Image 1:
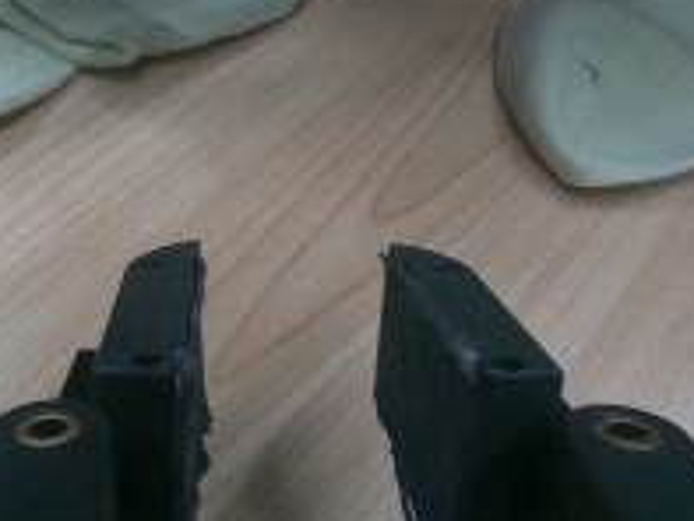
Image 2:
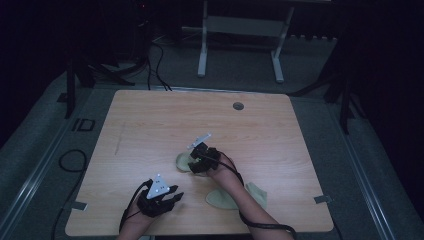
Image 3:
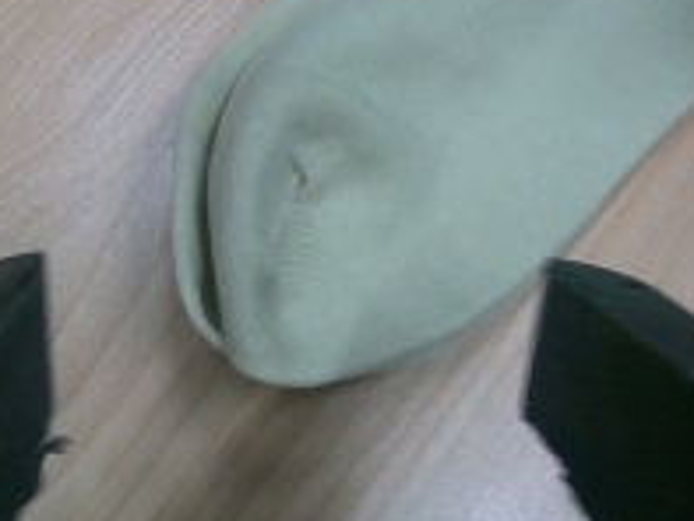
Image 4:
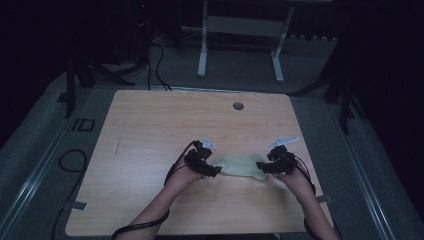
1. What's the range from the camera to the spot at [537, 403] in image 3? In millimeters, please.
102 millimetres
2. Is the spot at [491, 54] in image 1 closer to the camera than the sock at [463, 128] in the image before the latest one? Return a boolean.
false
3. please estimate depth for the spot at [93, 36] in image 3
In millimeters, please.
157 millimetres
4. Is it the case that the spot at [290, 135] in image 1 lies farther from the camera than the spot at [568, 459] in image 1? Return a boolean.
true
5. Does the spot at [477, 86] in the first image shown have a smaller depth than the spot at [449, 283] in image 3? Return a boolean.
false
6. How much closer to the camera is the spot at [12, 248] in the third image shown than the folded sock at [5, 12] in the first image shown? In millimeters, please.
34 millimetres
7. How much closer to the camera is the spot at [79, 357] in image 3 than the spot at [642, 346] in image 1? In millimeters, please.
25 millimetres
